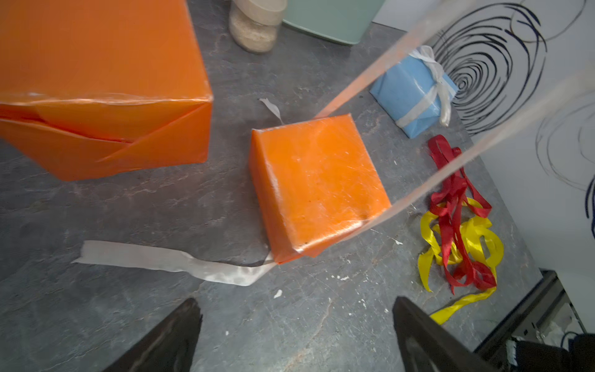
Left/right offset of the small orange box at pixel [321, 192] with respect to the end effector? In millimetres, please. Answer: right: 28 millimetres
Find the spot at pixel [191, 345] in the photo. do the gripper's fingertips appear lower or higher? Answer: higher
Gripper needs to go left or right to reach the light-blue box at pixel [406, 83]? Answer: right
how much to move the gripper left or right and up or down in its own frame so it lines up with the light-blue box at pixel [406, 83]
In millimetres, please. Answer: right: 213 millimetres, up: 76 millimetres
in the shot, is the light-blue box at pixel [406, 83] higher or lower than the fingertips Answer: higher
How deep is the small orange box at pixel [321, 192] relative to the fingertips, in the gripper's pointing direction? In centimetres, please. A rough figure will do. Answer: 14 centimetres
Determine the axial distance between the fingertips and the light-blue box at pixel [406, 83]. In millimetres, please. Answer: 378 millimetres
